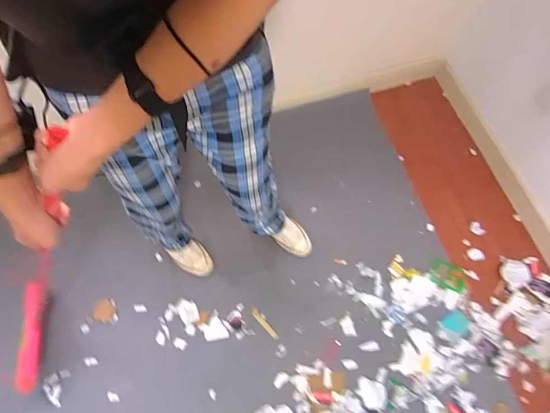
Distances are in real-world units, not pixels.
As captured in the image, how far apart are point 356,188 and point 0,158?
1.22 m

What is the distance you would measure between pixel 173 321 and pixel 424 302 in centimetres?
91.4

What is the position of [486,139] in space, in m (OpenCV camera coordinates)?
(0.852, -0.267, 1.450)

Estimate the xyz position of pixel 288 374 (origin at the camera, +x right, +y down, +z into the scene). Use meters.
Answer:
(0.044, 0.579, 1.149)

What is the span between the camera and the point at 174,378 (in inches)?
43.92

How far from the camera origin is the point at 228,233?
1327 millimetres

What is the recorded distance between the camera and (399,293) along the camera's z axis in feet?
4.15

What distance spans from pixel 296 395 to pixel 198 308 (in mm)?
446

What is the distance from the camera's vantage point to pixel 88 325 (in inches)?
45.18

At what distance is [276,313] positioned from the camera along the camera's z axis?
3.957ft

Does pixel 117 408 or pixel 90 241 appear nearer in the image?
pixel 117 408

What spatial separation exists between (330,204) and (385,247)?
0.26 meters

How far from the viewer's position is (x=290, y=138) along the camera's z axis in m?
1.47

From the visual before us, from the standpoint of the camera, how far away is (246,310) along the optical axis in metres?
1.21

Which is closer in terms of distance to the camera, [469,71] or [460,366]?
[460,366]

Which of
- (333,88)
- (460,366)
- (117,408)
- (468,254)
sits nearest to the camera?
(117,408)

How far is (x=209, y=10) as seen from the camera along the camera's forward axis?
307 millimetres

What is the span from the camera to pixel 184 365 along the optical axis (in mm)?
1129

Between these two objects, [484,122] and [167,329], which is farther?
[484,122]

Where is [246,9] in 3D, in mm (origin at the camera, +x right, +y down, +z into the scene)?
(-26, -173, 305)

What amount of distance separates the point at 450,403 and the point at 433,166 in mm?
889

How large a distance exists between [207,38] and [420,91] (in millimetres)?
1464

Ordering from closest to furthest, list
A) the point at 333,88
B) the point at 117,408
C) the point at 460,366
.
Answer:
the point at 117,408, the point at 460,366, the point at 333,88
